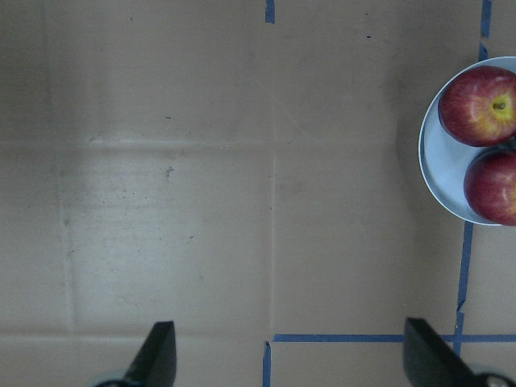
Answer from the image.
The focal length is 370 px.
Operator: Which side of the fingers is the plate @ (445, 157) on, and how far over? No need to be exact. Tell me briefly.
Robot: The TCP must translate sideways to align with the plate @ (445, 157), by 20 cm right.
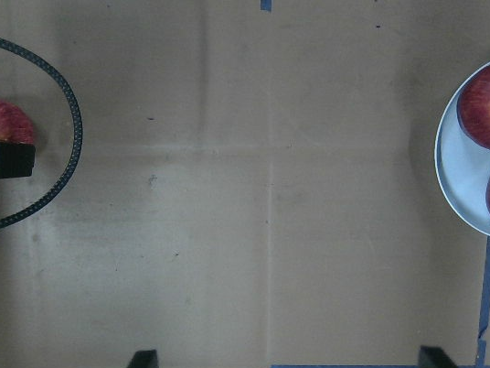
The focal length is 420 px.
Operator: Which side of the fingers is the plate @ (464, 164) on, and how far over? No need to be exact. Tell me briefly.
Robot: The TCP must translate sideways to align with the plate @ (464, 164), by 19 cm right.
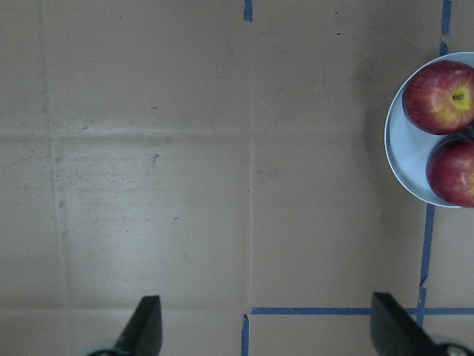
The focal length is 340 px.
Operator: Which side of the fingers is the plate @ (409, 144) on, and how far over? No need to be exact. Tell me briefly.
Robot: The TCP must translate sideways to align with the plate @ (409, 144), by 20 cm right.
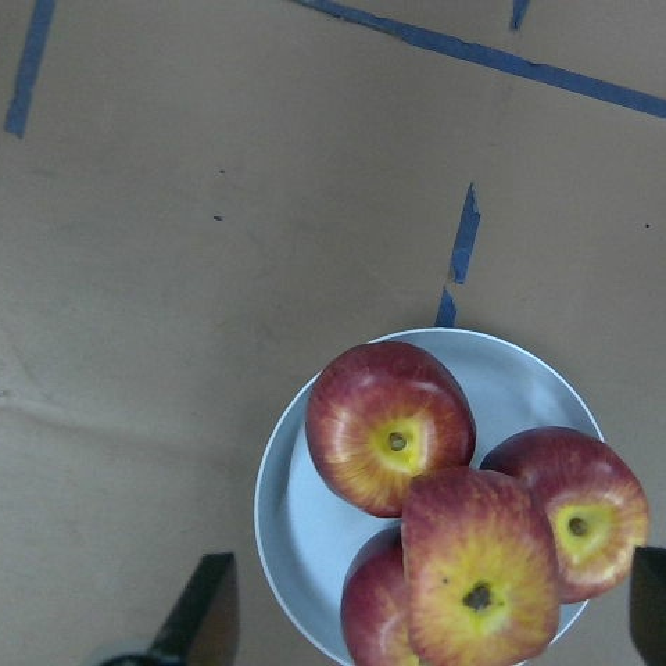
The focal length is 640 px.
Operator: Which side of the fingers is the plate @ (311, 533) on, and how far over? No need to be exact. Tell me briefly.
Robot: The TCP must translate sideways to align with the plate @ (311, 533), by 5 cm left.
